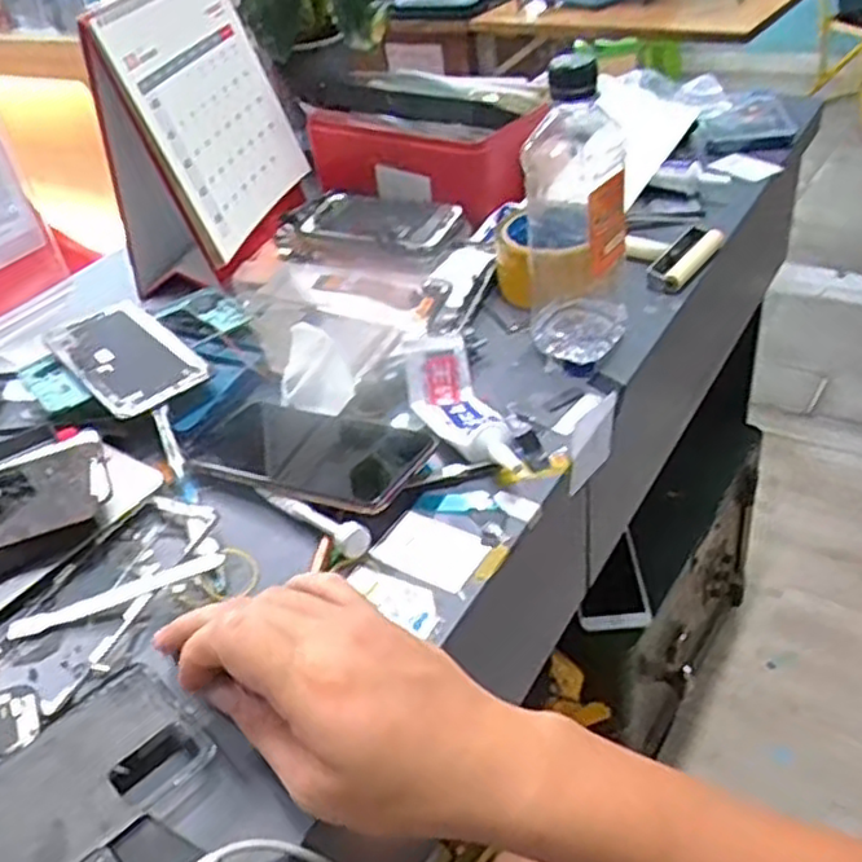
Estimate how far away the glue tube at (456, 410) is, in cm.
52.9
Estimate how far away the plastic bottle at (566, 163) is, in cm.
55.7
